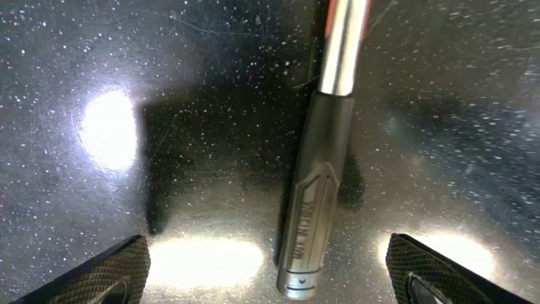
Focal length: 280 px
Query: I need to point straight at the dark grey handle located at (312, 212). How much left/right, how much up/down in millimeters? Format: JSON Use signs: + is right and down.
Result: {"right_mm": 15, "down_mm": -10}
